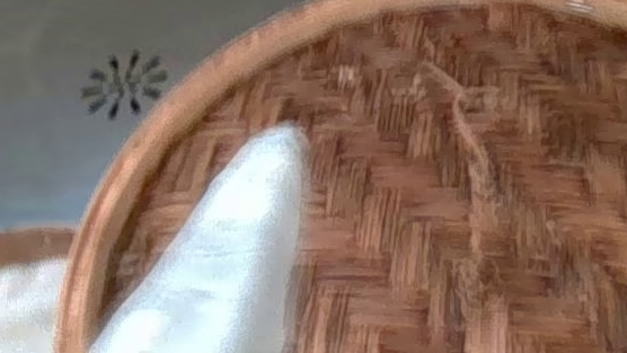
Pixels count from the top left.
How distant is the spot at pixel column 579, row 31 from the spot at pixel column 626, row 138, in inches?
2.4
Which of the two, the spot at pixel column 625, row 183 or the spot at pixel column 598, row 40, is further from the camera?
spot at pixel column 598, row 40
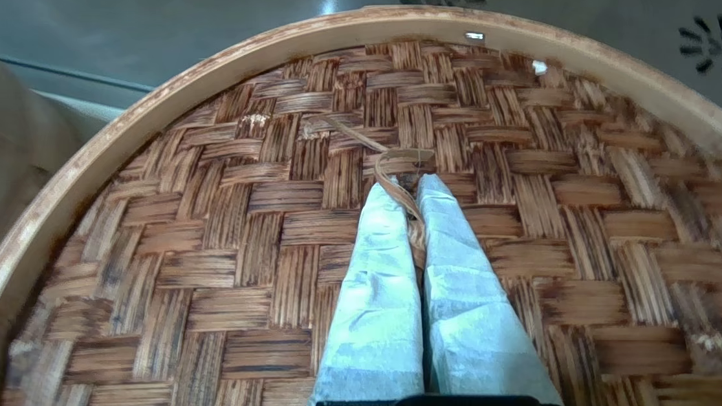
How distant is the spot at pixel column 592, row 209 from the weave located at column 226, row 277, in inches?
5.1
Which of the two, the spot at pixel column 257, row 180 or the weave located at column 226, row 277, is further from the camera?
spot at pixel column 257, row 180
